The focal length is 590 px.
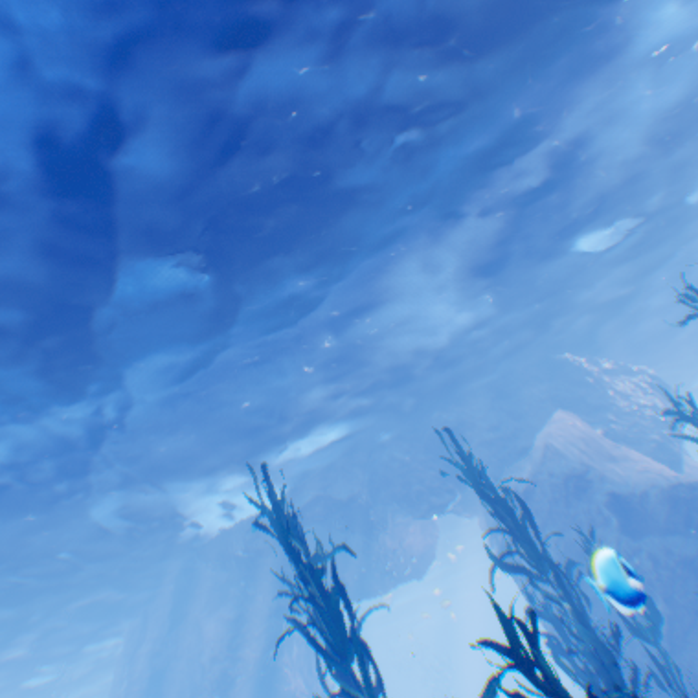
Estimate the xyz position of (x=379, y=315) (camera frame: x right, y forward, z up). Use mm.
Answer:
(681, 14533, 897)

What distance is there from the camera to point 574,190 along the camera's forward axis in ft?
44.7

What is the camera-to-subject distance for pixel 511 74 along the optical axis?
32.3 feet

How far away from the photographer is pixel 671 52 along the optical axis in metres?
11.1

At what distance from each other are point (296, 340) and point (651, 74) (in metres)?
9.10

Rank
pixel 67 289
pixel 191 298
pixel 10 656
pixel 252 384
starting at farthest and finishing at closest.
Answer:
pixel 10 656 → pixel 252 384 → pixel 191 298 → pixel 67 289

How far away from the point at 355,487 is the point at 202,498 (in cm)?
496

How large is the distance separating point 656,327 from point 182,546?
1931cm

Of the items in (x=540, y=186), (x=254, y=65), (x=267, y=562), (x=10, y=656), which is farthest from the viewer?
(x=10, y=656)

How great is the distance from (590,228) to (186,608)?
20.3 meters

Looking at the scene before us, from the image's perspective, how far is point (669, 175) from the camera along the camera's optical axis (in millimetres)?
14874

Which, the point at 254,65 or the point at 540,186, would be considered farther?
the point at 540,186

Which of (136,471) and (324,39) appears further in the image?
(136,471)

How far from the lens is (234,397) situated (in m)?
14.9

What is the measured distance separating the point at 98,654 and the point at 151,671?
19.7 ft

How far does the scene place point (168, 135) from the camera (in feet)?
25.9

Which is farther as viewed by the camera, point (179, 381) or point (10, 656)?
point (10, 656)

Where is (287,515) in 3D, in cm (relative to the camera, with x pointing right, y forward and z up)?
(-84, 793, -207)

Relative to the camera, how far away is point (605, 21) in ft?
32.0

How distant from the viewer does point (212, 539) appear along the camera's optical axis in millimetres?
22193

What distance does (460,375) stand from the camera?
19679mm

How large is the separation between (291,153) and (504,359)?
12823mm

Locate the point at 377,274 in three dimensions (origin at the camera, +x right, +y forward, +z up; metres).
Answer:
(0.59, 13.08, 1.70)
